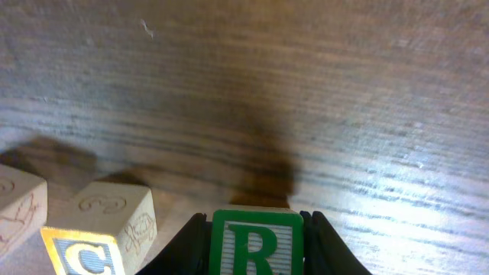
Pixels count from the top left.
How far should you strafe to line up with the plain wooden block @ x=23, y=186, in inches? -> left: 3.9 in
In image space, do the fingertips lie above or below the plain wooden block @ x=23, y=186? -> below
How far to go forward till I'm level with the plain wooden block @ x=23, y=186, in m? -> 0.020 m
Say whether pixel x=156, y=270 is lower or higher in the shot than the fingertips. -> lower
